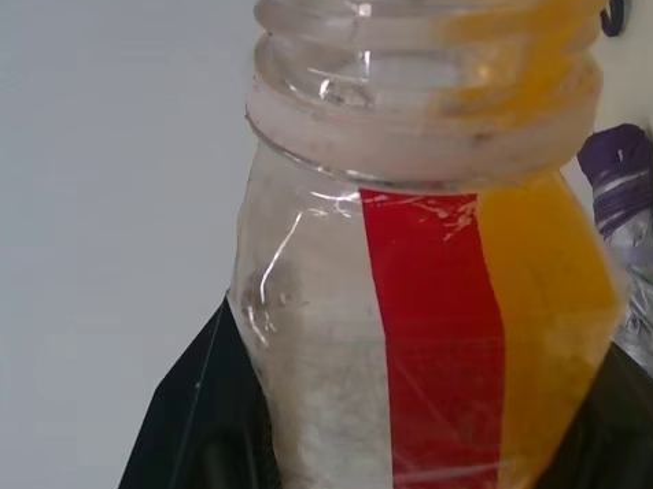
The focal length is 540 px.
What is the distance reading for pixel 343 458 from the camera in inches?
2.63

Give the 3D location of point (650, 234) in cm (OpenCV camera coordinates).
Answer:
(24.9, -0.7, 40.7)

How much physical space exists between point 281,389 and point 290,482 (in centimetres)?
1.6

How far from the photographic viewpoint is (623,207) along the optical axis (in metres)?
0.414

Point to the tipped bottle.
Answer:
(430,306)

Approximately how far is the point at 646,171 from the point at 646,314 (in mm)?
112

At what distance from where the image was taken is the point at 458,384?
5.9 centimetres

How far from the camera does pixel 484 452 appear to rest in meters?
0.063

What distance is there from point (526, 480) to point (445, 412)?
1.7cm

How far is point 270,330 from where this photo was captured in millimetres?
64

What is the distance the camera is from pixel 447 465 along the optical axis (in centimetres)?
6.4

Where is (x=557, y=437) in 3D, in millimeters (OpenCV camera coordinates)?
(28, 23, 65)

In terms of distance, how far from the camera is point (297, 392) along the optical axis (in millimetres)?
65

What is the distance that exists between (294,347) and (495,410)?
0.024 m

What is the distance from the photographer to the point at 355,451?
0.066 metres
